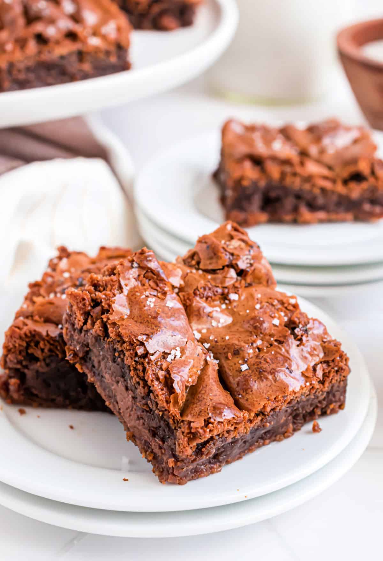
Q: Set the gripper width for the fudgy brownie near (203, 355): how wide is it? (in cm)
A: The fudgy brownie near (203, 355) is approximately 7.5 cm in width.
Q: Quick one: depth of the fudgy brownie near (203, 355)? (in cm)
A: The fudgy brownie near (203, 355) sits 30.2 cm from the camera.
